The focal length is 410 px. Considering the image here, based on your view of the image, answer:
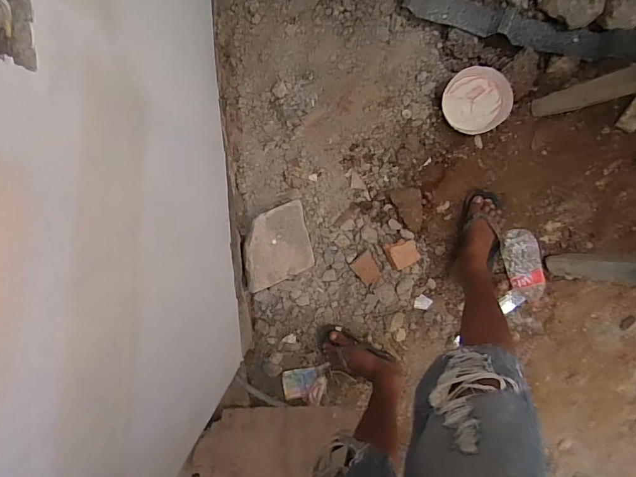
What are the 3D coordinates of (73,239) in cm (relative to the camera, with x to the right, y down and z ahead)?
(-24.1, 0.0, 38.7)

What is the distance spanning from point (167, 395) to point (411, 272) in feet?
2.61

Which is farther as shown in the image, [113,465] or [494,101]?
[494,101]

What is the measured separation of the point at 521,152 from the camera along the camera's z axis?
1135 mm

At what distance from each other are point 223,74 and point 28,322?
96.0cm

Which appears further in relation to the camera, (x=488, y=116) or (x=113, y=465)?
(x=488, y=116)

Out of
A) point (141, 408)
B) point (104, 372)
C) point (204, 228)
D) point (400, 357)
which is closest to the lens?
point (104, 372)

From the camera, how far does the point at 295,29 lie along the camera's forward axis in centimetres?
115.9

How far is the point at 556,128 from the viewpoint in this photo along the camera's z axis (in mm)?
1132

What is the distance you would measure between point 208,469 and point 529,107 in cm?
130.1

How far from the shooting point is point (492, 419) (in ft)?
2.09

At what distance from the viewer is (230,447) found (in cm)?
111.2

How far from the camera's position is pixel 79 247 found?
397mm

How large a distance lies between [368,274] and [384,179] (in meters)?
0.28

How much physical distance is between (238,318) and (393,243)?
49.1 cm

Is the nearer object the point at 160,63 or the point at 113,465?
the point at 113,465

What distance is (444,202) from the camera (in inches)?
45.76

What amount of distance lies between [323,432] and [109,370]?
0.81 meters

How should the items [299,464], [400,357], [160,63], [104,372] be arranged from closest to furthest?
[104,372]
[160,63]
[299,464]
[400,357]

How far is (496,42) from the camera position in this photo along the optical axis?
3.699 ft

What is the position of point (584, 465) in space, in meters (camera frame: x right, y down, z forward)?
(0.747, 0.636, 1.240)

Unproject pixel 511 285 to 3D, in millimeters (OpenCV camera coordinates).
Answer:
(535, 127, 1177)

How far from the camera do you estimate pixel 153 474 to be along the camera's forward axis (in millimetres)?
536
